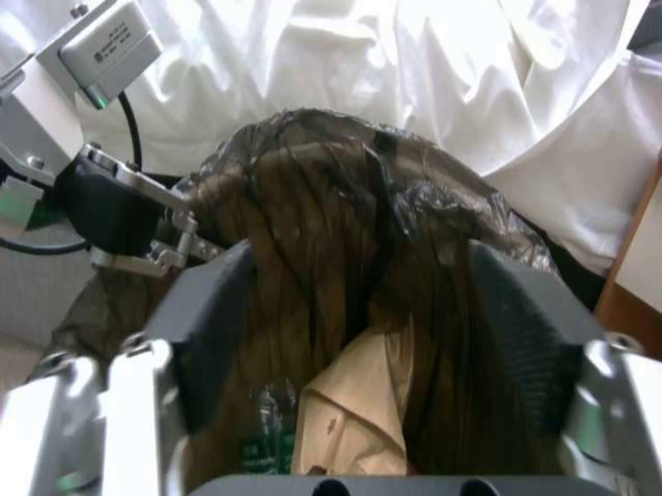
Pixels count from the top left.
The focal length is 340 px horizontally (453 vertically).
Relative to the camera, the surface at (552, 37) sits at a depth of 0.327 m.
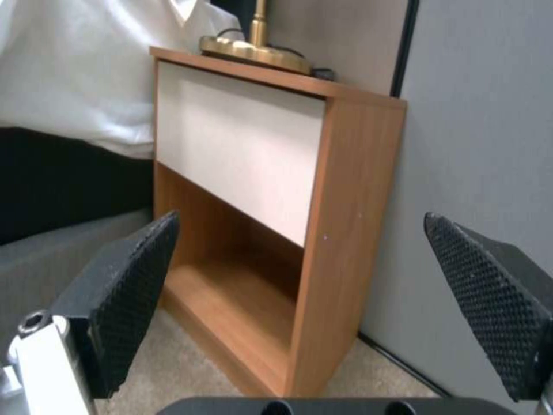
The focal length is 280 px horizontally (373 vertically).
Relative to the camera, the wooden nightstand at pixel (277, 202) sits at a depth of 0.354 m.
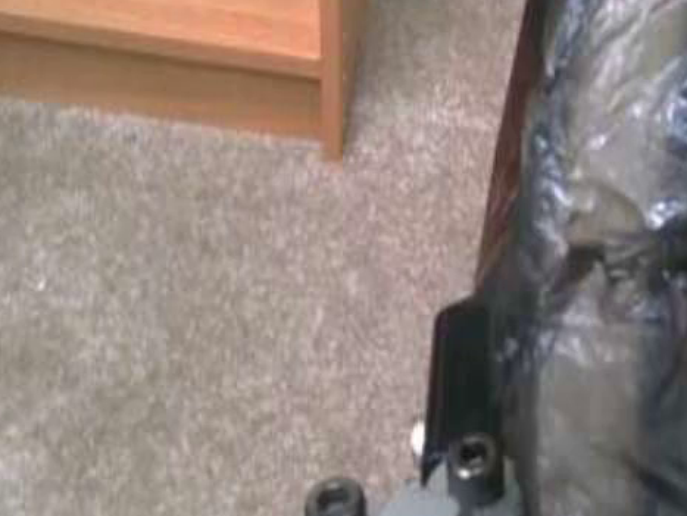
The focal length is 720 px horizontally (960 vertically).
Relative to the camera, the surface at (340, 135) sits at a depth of 0.528 m.
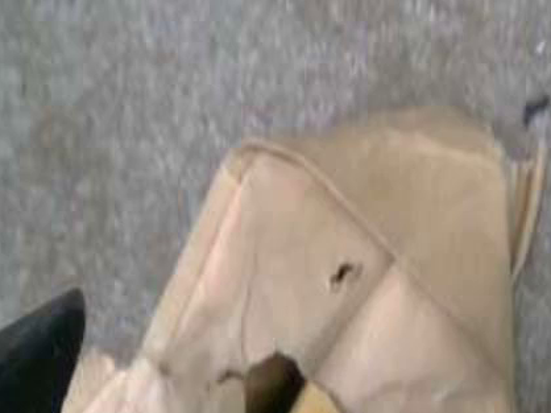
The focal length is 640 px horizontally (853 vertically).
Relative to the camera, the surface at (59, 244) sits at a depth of 0.238 m.
